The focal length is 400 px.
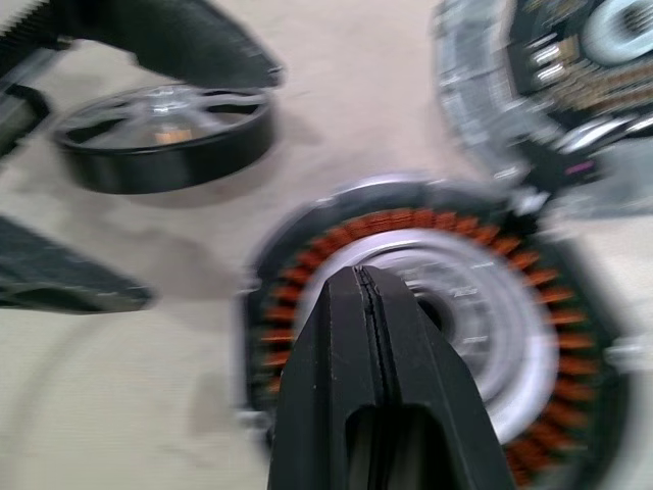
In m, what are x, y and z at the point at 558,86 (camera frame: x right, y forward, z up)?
(0.064, 0.106, 0.043)

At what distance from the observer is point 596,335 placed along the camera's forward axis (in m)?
0.10

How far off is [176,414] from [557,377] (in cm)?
10.3

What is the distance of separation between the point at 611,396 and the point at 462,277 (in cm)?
4.3

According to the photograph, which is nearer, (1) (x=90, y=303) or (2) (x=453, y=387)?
(2) (x=453, y=387)

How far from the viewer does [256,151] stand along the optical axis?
0.478 ft

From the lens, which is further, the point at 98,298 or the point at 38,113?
the point at 38,113

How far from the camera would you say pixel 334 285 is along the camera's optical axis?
0.08 m

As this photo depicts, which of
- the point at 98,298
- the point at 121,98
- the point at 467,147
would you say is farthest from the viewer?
the point at 121,98

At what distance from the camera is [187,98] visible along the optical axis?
168mm

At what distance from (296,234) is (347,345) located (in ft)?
0.20

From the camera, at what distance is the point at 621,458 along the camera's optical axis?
8.8cm

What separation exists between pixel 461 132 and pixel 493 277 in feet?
0.14

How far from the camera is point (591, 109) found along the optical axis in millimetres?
103

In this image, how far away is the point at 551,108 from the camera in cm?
10.8

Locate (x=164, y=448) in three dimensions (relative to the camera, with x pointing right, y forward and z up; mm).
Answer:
(-42, 111, -55)

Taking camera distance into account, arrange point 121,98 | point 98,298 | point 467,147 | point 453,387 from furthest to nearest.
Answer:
point 121,98 → point 467,147 → point 98,298 → point 453,387

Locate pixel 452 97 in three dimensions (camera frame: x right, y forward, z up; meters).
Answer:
(0.040, 0.119, 0.045)

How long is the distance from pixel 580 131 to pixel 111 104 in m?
0.17

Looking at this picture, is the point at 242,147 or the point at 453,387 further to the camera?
the point at 242,147

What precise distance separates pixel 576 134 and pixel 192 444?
13.3cm

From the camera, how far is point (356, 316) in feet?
0.23

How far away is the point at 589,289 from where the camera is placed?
0.10 meters
